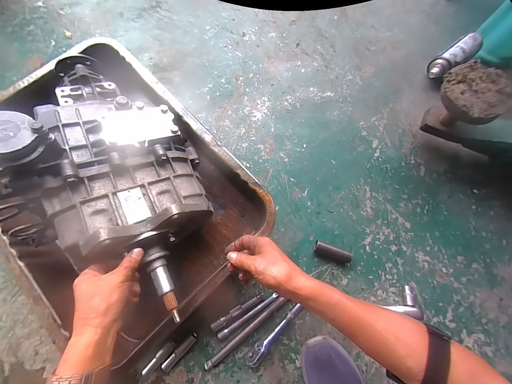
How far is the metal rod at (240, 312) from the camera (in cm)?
46.7
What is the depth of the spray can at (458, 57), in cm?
57.6
